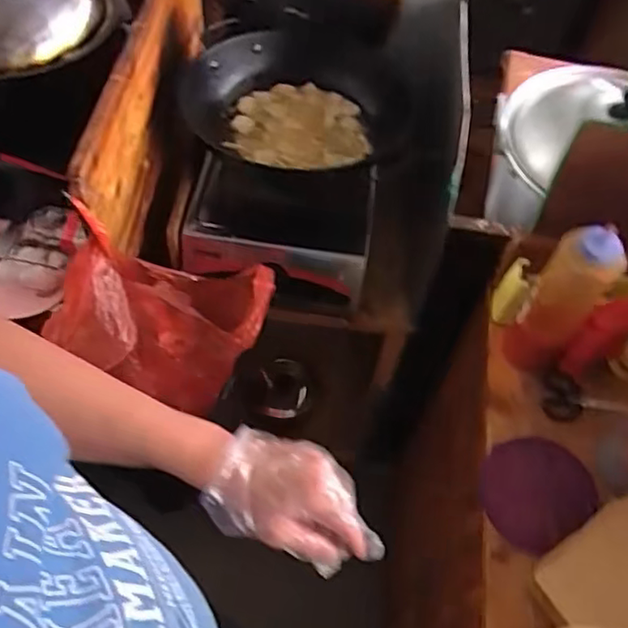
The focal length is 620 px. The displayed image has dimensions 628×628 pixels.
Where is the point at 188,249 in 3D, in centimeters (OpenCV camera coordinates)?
(-18.7, -9.1, 94.8)

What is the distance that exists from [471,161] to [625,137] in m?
0.860

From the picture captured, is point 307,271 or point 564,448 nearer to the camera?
point 564,448

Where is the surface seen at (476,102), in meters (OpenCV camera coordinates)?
(0.386, -0.493, 1.551)

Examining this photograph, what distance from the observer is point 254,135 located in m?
1.012

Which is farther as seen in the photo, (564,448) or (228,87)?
(228,87)

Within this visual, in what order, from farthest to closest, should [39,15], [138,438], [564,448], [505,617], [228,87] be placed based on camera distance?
[228,87]
[39,15]
[564,448]
[505,617]
[138,438]

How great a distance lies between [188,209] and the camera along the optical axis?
3.158 ft

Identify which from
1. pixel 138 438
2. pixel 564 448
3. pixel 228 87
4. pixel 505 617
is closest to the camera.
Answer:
pixel 138 438

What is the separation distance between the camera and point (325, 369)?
59.12 inches

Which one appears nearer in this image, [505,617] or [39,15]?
[505,617]

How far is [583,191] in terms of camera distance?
2.537 ft

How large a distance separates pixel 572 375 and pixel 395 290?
0.342 m

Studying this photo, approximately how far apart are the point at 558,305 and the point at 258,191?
45.8cm

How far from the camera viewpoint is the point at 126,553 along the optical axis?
1.190 feet

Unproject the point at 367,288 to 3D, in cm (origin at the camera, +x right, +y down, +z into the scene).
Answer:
(9.5, -4.0, 111.4)

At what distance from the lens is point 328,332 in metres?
1.456

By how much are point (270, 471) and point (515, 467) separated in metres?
0.382

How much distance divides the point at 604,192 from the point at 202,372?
0.556m

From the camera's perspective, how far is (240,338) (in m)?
0.819

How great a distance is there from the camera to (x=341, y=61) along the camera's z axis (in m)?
1.027

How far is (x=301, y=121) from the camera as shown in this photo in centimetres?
101.2

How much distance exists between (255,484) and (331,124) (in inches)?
26.93
